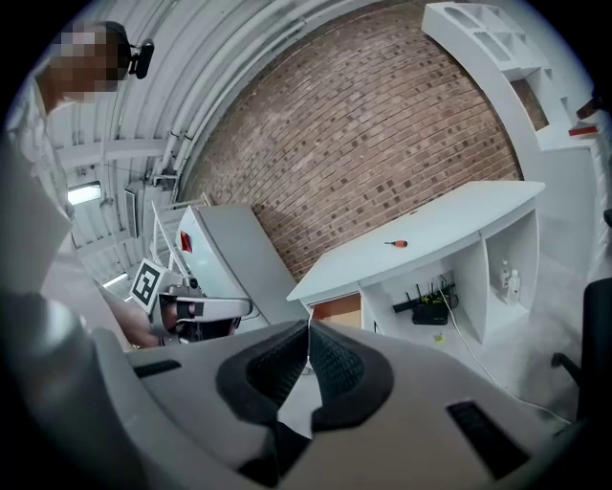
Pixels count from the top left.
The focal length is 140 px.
What's the camera's distance to the router? In inches, please. Write "can't see it" for anything that's not in the picture.

Around 33.9 in.

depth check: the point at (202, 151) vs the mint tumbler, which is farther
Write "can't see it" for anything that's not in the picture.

can't see it

